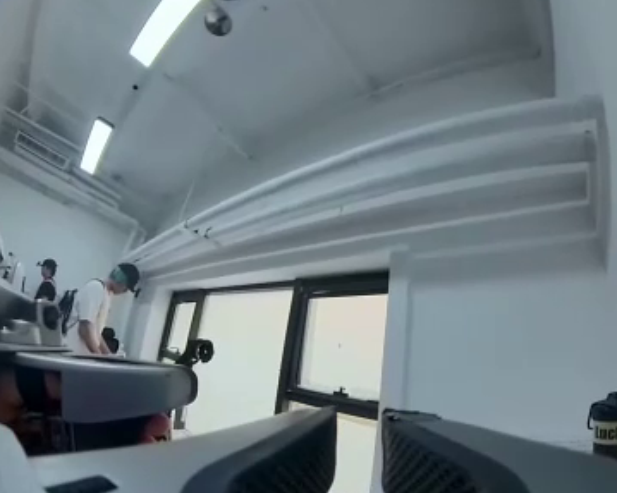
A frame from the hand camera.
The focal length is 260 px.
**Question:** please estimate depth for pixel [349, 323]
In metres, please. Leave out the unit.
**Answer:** 1.766

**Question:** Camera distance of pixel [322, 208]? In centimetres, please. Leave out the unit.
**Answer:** 154.3

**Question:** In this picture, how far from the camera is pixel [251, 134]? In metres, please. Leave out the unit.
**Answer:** 2.790

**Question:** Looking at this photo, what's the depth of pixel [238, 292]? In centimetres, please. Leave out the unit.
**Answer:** 277.0

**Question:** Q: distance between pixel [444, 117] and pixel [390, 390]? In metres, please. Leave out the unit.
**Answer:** 1.674

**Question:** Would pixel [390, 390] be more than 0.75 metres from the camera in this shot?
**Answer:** Yes

